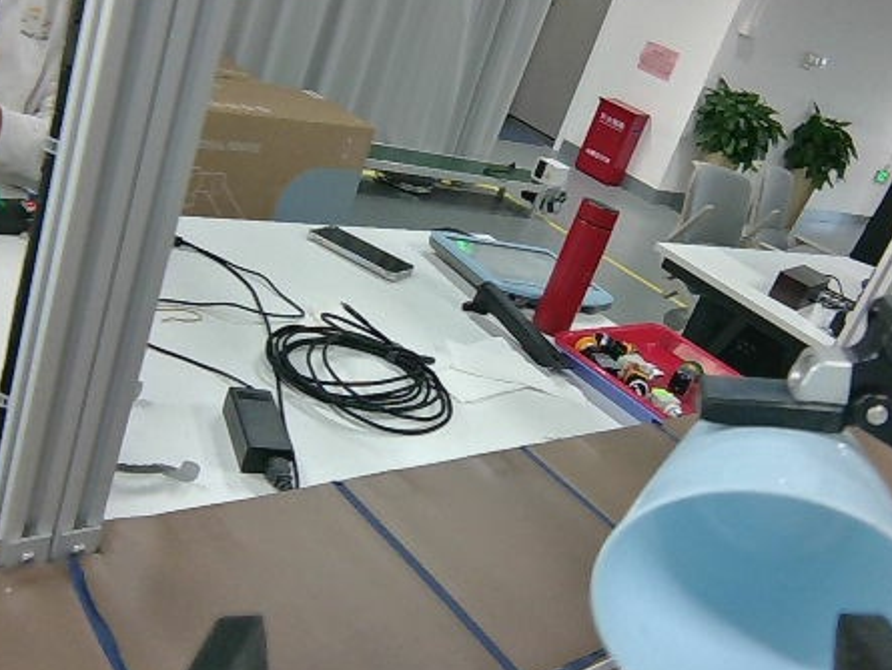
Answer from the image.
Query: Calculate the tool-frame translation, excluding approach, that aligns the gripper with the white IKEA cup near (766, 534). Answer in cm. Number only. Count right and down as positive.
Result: (6.7, 2.2)
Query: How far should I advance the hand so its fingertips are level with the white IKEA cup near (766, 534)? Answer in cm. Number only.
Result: 10.5
